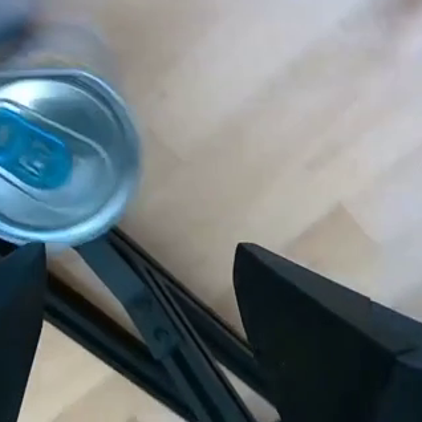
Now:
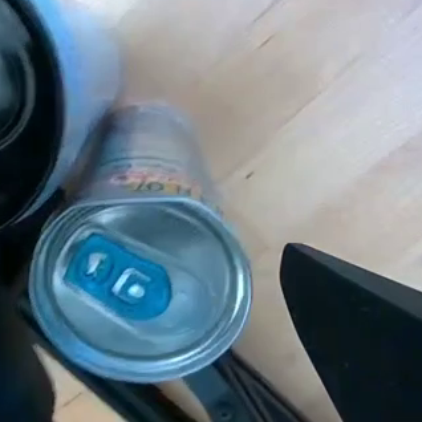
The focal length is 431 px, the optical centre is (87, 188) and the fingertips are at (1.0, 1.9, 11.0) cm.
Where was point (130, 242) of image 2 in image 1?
[33, 115]
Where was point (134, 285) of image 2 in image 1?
[39, 157]
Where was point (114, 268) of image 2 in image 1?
[20, 141]
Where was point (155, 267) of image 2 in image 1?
[57, 139]
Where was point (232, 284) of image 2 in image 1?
[126, 155]
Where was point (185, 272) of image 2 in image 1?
[83, 144]
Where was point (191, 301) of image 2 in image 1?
[90, 172]
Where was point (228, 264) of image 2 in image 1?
[121, 136]
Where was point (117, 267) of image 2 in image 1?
[23, 139]
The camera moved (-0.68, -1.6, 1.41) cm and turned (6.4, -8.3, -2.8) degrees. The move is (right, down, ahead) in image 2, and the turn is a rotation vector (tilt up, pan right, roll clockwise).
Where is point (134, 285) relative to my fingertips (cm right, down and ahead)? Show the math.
In image 1: (39, 157)
Lens distortion: small
Without the rotation = (39, 157) rotated by (-6.4, 8.3, 2.8) degrees = (102, 205)
Shift in y = 205 - 285 = -80 px
Pixels from centre = 205 - 188 = 17 px
Depth = (focal length * move down - pixels from centre * move ahead) / shift = (431 * (-1.6) - 17 * 1.41) / (-80) = (-689.6 - 23.97) / (-80) = -713.57 / (-80) = 8.9 cm
Right of the camera = (x - centre x) * depth / focal length = (134 - 87) * 8.9 / 431 = 1.0 cm
Down from the camera = (y - centre y) * depth / focal length = (285 - 188) * 8.9 / 431 = 2.0 cm
From the fingertips = (right, down, depth) - fingertips = (1.0, 2.0, 8.9) - (1.0, 1.9, 11.0) = (0.0, 0.1, -2.1) cm
Would closing now pinch that exact spot? yes
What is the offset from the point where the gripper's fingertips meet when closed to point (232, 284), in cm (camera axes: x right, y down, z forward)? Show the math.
In image 1: (126, 155)
Lens distortion: small
Without the rotation = (126, 155) rotated by (-6.4, 8.3, 2.8) degrees = (191, 207)
Shift in y = 207 - 284 = -77 px
Pixels from centre = 207 - 188 = 19 px
Depth = (focal length * move down - pixels from centre * move ahead) / shift = (431 * (-1.6) - 19 * 1.41) / (-77) = (-689.6 - 26.79) / (-77) = -716.39 / (-77) = 9.3 cm
Right of the camera = (x - centre x) * depth / focal length = (232 - 87) * 9.3 / 431 = 3.1 cm
Down from the camera = (y - centre y) * depth / focal length = (284 - 188) * 9.3 / 431 = 2.1 cm
From the fingertips = (right, down, depth) - fingertips = (3.1, 2.1, 9.3) - (1.0, 1.9, 11.0) = (2.1, 0.2, -1.7) cm
Would closing now pinch that exact spot? maybe
